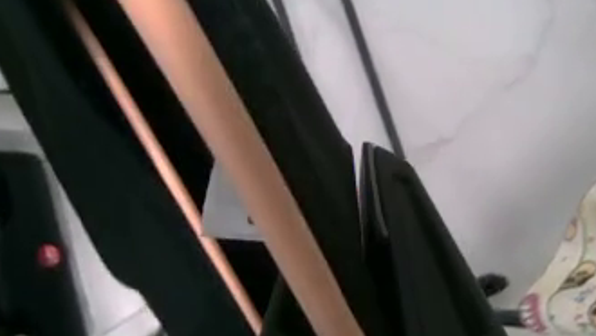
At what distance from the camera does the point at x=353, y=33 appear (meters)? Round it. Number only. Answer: 1.2
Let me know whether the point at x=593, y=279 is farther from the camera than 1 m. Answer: no
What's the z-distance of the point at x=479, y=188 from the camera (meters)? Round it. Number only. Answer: 1.2
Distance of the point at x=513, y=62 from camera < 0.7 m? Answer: no
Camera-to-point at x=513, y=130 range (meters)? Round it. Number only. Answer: 1.3
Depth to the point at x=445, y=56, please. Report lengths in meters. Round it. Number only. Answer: 1.3
